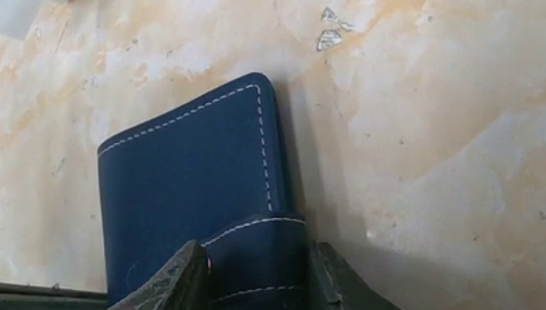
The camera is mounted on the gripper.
1. Range to point [379, 111] (millimeters)?
147
2. Is point [27, 155] located more distant from the camera compared to point [139, 270]? Return a boolean.
True
3. What depth would a depth sensor at the camera report for point [377, 267] (millimeters)?
142
4. How much distance separates the camera from point [98, 120] (millimeters)?
230
5. How far is point [255, 213] from where the picture was taken (millimeters)?
149
6. Where along the depth axis is point [443, 262], counting from the camera (millimeters)?
131
